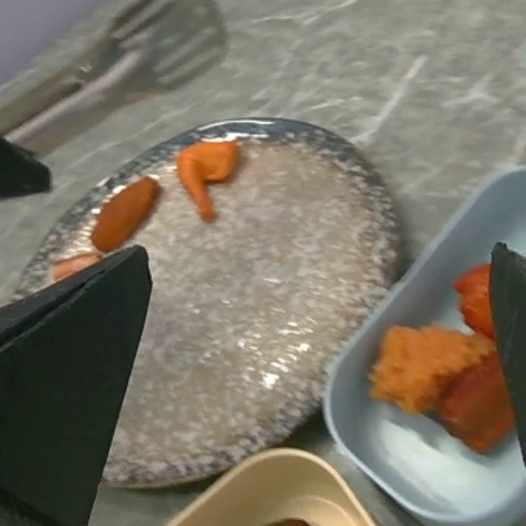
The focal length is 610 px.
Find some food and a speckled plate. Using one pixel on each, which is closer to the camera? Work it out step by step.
Food: pixel (119, 217), depth ≈ 44.7 cm
Speckled plate: pixel (265, 290), depth ≈ 38.1 cm
Compare the depths: 38.1 < 44.7
Answer: speckled plate
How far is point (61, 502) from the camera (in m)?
0.10
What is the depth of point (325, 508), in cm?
28.3
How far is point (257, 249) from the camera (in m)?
0.40
